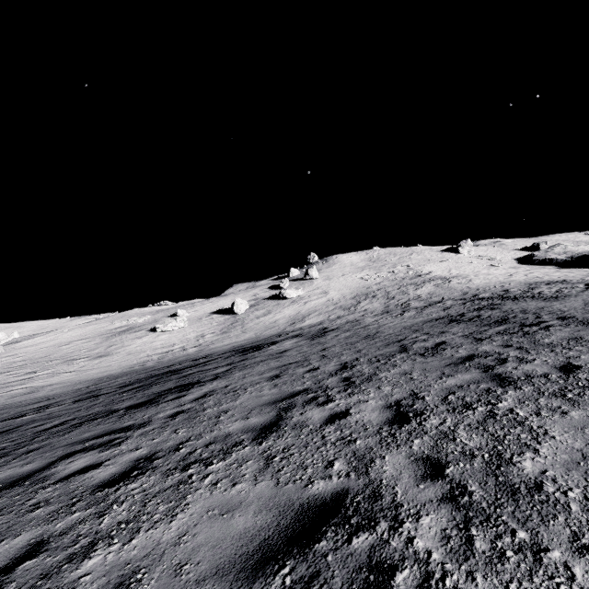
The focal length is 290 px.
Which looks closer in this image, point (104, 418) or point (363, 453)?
point (363, 453)

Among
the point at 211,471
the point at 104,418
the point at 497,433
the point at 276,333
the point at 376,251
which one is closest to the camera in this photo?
the point at 497,433

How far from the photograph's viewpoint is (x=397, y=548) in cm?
218

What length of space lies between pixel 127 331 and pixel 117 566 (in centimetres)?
4289

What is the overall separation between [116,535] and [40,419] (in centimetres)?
946

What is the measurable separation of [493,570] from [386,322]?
16.9m

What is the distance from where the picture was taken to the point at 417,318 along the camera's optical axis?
1694 centimetres

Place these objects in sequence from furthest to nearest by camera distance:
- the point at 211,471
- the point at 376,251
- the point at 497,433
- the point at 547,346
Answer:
the point at 376,251
the point at 547,346
the point at 211,471
the point at 497,433

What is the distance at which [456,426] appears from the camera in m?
3.81

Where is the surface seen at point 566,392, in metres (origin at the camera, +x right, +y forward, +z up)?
(3.87, 4.20, -1.40)

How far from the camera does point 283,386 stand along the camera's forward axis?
7.71m

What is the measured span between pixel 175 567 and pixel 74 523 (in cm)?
174

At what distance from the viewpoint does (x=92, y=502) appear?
3.62 m

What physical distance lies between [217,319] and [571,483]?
38957 millimetres

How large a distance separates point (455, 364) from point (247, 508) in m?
5.50

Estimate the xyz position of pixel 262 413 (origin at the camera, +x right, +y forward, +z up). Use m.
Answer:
(-0.62, 5.79, -2.34)

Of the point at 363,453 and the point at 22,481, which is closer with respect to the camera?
the point at 363,453

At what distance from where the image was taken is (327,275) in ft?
184

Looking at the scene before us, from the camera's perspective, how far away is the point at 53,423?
851 cm

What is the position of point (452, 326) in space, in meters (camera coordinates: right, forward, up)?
(6.48, 12.09, -1.30)

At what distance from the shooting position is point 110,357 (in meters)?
30.1

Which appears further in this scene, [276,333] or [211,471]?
[276,333]

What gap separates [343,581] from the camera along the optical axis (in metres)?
2.00
